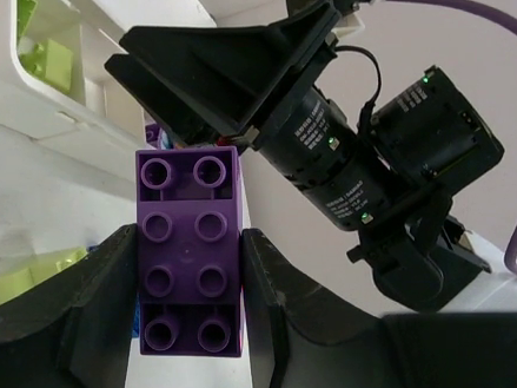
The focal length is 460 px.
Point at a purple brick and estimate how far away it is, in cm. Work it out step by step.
Position in the image: (187, 188)
Edge pixels: (189, 149), (189, 354)
Size in the image = 354 - 149 = 205 px
Physical size ≈ 6.1 cm
Depth = focal length * physical size / size in the image = 460 * 6.1 / 205 = 13.7 cm
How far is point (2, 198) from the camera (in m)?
0.282
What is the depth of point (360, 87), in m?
0.845
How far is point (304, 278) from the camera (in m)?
0.099
